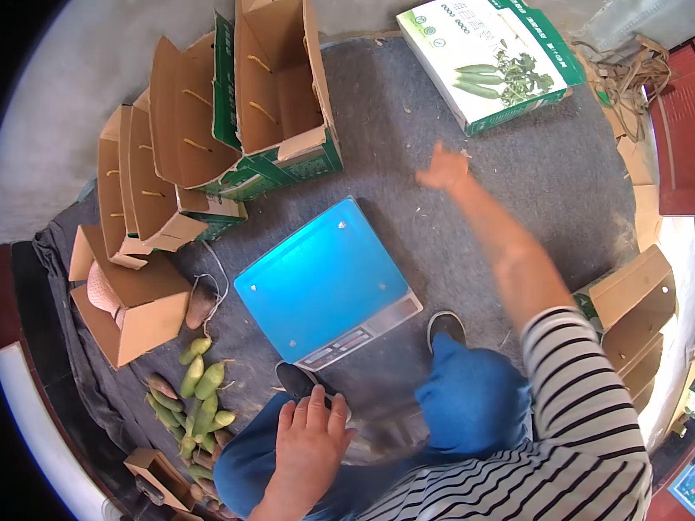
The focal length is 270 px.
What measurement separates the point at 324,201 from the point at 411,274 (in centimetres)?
27.0

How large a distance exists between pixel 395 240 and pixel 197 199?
1.452 feet

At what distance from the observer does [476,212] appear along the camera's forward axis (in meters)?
0.356

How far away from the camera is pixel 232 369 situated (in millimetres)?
720

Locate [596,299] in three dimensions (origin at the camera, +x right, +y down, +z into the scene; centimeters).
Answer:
(48.0, 8.4, 34.9)

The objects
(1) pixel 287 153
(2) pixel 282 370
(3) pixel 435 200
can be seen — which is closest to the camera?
(1) pixel 287 153

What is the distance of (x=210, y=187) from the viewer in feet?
1.660

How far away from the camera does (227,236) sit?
684 mm

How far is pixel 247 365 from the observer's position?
0.707 m

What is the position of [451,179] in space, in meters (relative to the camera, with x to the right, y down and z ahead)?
(0.173, -0.138, 0.416)

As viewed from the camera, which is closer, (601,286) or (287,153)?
(287,153)

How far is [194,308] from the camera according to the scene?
64.8 cm

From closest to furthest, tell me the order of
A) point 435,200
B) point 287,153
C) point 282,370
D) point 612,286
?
point 287,153 → point 612,286 → point 435,200 → point 282,370

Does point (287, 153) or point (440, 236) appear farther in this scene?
point (440, 236)

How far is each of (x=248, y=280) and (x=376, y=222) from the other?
0.324 metres

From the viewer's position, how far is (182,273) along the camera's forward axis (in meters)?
0.701

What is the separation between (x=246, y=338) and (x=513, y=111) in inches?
35.25

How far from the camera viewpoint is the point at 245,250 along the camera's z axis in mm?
677

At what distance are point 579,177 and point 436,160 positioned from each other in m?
0.507

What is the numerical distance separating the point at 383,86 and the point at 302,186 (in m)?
0.338

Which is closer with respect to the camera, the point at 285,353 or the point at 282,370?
the point at 285,353

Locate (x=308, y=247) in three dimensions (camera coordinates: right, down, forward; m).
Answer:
(-0.081, -0.026, 0.541)

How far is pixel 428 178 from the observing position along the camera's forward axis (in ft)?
1.538
